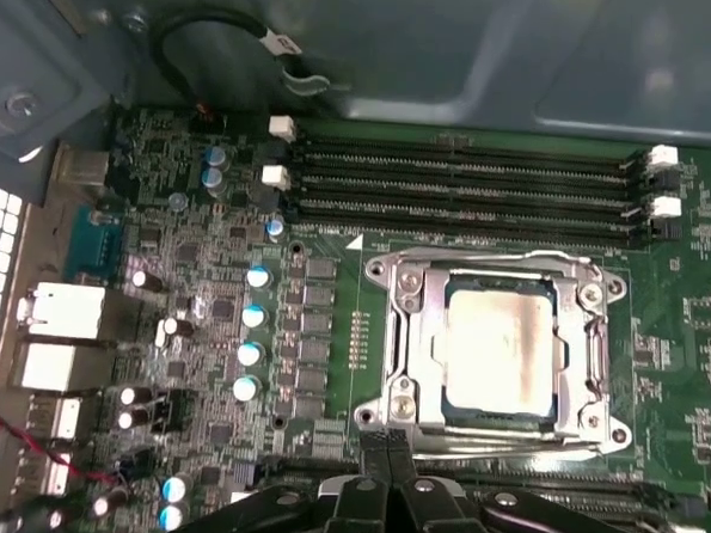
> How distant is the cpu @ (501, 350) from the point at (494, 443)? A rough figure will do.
Approx. 3 cm.
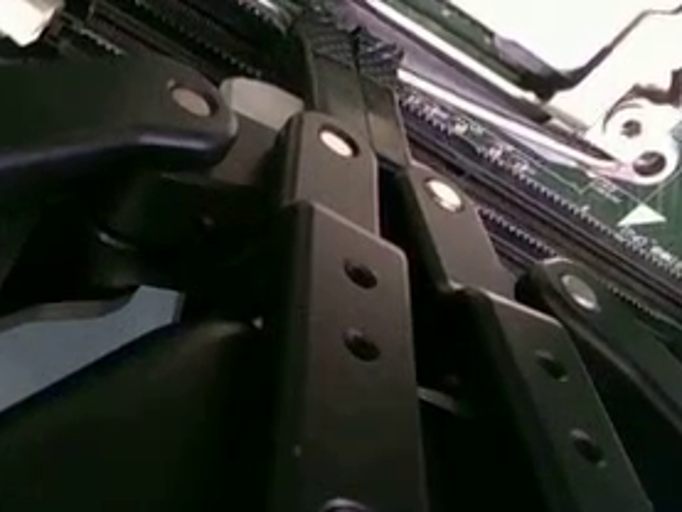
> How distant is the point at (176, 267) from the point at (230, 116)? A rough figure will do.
Approx. 2 cm.
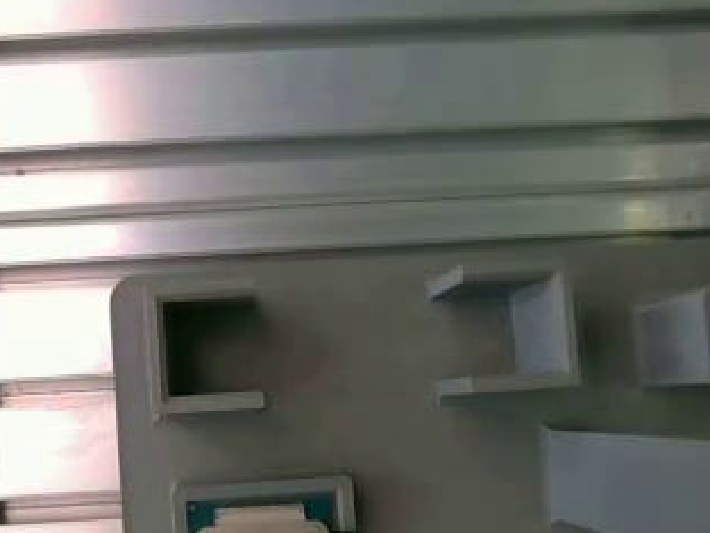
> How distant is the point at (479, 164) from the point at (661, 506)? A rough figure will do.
Approx. 14 cm.
